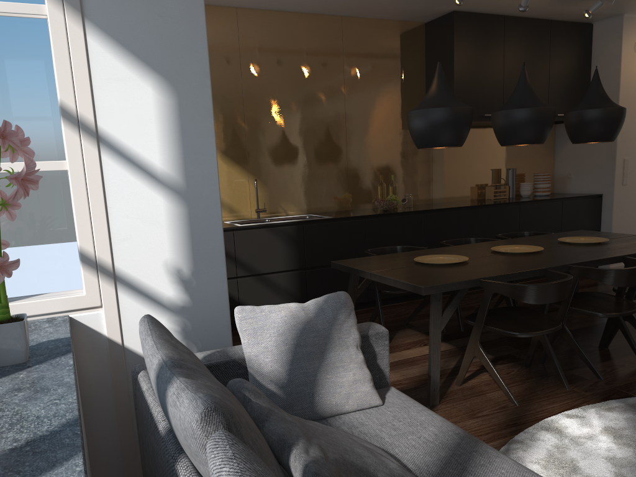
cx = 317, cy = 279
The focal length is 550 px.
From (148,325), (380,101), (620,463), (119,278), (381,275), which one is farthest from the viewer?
(380,101)

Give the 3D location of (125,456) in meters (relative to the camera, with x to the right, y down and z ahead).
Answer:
(-0.80, 0.73, 2.27)

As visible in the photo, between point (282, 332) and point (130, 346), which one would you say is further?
point (130, 346)

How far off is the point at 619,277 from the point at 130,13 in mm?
2854

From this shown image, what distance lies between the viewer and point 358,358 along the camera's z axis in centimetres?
204

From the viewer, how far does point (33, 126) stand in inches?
738

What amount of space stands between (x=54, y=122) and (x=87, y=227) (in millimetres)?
19259

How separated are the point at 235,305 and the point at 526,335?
248 centimetres

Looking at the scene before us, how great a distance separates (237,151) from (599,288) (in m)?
3.86

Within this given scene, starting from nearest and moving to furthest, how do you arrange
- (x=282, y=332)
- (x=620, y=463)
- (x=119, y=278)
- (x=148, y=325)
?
(x=148, y=325)
(x=282, y=332)
(x=119, y=278)
(x=620, y=463)

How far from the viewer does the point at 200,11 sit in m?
2.14

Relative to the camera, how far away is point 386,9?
5257 millimetres

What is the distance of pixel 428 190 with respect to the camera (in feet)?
20.2

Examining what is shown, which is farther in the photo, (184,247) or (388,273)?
(388,273)

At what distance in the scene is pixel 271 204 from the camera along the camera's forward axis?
5379 mm

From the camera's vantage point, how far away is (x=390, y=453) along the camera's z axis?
1690mm

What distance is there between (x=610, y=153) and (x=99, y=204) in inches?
233

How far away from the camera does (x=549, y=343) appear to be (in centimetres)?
331

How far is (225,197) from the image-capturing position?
518 centimetres

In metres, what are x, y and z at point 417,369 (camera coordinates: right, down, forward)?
(0.65, 0.59, 3.59)

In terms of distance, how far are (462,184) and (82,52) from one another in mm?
5037

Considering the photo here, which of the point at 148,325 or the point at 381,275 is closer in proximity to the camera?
the point at 148,325

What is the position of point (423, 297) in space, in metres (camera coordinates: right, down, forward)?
(1.06, 0.17, 5.52)
